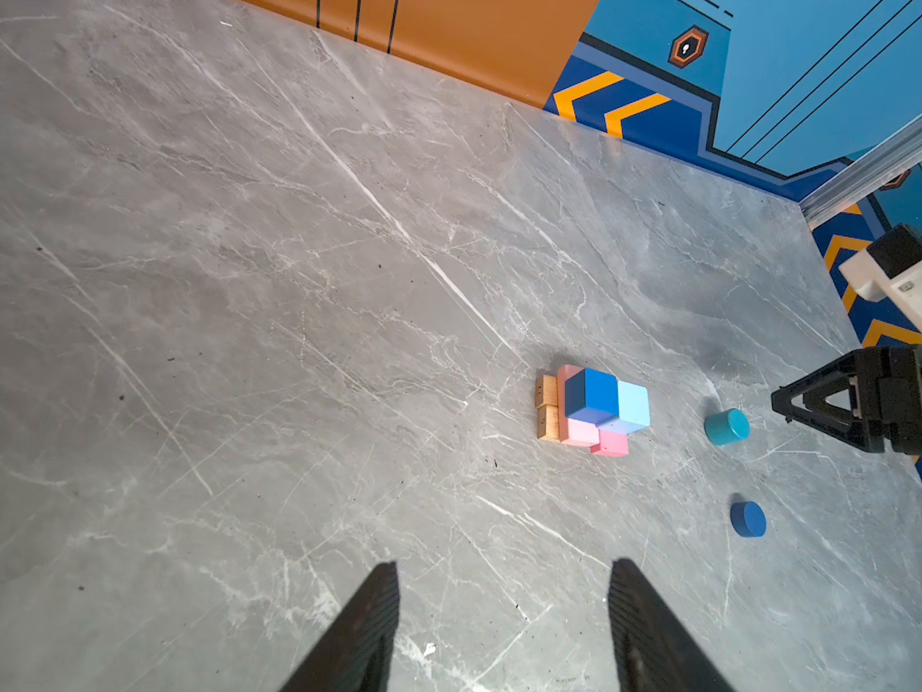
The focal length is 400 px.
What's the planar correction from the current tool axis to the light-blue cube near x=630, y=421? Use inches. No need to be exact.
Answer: right: 4 inches / down: 4 inches
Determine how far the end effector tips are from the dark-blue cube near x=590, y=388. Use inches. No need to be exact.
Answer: around 9 inches
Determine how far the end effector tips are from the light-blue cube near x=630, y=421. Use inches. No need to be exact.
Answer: around 9 inches
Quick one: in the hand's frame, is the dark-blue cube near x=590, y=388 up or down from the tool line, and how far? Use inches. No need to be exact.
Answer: down: 3 inches
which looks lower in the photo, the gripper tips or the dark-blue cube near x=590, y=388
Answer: the gripper tips
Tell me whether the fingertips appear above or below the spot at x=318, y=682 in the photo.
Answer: above
